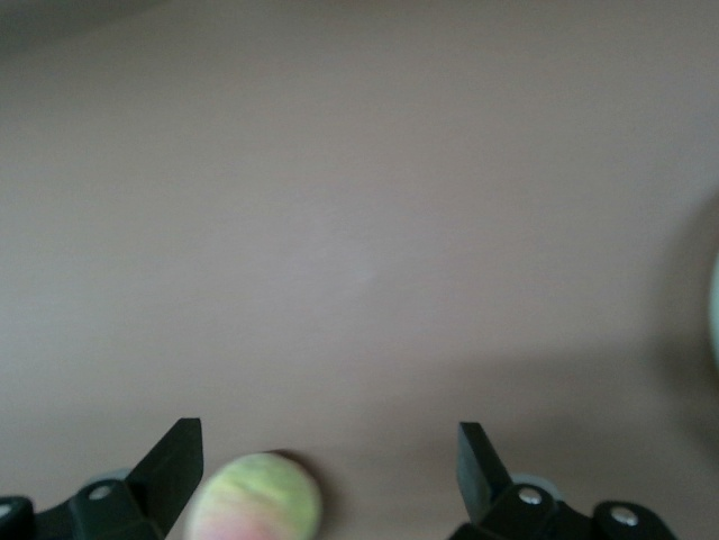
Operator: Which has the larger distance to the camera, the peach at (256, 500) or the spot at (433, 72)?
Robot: the spot at (433, 72)
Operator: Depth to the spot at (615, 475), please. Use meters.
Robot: about 0.262 m
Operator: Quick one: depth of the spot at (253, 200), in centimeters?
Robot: about 32.9 cm
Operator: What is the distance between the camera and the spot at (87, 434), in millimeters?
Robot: about 344 mm
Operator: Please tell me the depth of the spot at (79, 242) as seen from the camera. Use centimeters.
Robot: about 36.0 cm
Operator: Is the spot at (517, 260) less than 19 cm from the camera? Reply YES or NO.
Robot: NO
